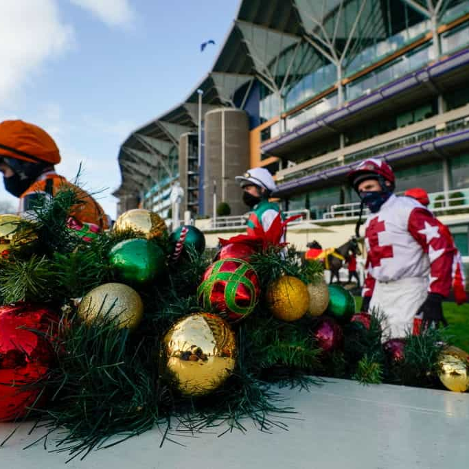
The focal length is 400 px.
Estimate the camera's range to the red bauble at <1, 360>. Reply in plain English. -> About 48.6 centimetres.
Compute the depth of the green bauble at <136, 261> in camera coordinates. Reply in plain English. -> About 64.4 centimetres from the camera.
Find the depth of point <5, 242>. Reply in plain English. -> Depth: 62.8 centimetres.
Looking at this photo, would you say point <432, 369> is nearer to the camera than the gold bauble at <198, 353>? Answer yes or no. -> no
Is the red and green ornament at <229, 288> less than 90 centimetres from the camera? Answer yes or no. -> yes
